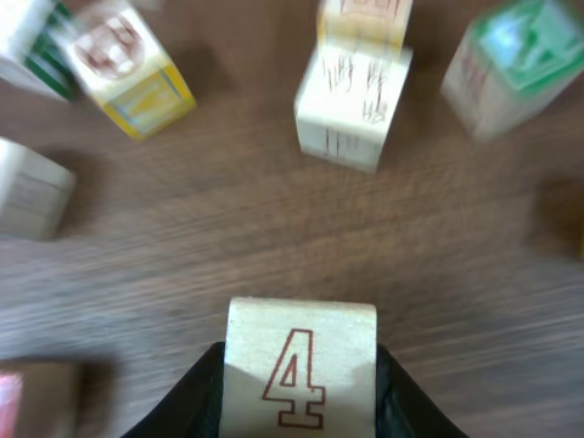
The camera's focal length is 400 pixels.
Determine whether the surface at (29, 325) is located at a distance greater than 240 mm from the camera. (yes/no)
no
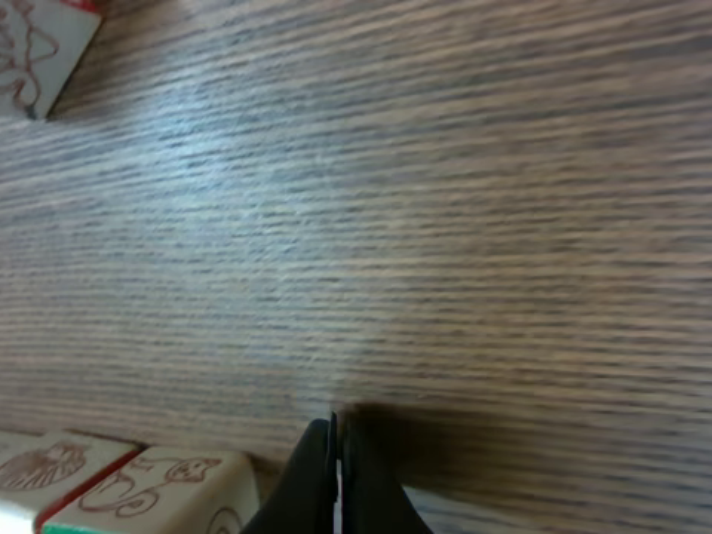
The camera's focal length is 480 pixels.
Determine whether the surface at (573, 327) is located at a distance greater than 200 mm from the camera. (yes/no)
no
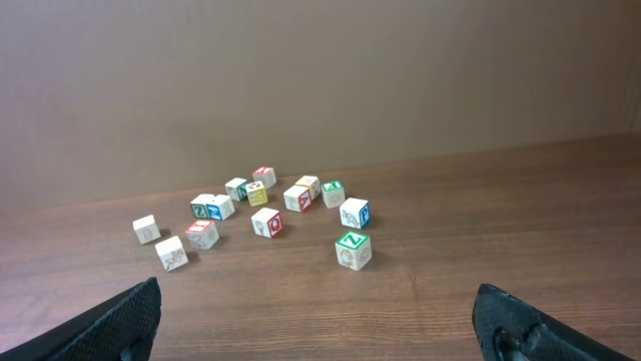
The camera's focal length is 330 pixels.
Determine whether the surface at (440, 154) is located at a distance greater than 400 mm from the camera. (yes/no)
yes
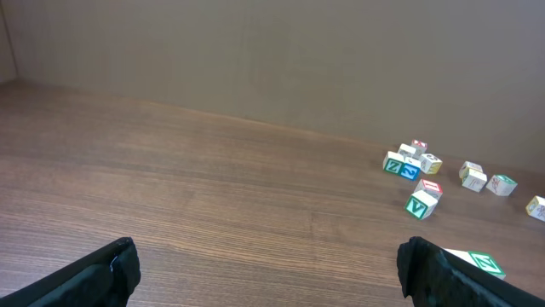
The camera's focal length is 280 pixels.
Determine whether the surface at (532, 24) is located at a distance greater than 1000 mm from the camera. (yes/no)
no
